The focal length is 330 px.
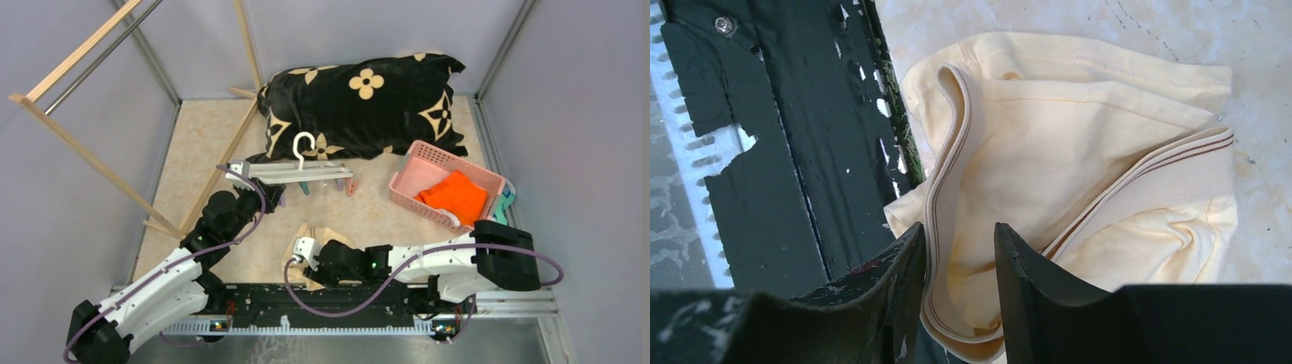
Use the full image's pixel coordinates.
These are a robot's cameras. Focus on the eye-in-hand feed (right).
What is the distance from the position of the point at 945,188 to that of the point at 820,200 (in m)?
0.085

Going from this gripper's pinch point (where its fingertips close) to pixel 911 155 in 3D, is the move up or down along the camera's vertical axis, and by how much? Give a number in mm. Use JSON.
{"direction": "up", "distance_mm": 37}

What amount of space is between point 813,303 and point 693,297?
0.114 feet

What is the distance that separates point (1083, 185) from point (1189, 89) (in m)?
0.091

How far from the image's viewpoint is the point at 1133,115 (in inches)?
6.51

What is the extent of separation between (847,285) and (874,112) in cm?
13.2

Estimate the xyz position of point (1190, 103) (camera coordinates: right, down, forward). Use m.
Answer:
(0.127, -0.047, 0.187)

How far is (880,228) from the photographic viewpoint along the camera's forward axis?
19.0 cm

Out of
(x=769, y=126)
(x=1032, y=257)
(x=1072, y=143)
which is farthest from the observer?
(x=769, y=126)

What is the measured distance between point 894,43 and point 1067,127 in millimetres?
111

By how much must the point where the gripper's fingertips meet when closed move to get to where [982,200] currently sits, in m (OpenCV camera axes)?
(0.009, -0.012, 0.018)

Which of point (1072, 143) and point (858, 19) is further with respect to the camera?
point (858, 19)

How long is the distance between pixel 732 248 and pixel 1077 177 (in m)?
0.197

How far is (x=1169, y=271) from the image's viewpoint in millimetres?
176

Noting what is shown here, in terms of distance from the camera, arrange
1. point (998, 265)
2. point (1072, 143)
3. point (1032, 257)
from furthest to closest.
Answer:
1. point (1072, 143)
2. point (998, 265)
3. point (1032, 257)

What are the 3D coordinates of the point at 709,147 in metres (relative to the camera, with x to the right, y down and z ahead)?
(-0.150, -0.021, 0.186)

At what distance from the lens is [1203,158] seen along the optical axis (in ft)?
0.549

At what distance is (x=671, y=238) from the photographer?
0.186 m

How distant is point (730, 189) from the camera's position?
0.186 metres

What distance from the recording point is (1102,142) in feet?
0.548

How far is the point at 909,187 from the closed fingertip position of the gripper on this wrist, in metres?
0.056

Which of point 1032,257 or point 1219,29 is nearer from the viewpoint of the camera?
point 1032,257

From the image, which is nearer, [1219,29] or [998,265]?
[998,265]

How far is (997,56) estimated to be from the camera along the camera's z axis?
182 millimetres

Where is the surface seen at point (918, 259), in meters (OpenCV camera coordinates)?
(-0.019, 0.027, 0.118)

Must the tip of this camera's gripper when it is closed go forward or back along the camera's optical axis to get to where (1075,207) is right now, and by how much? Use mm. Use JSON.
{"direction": "forward", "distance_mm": 21}

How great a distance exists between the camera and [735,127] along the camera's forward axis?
185 millimetres
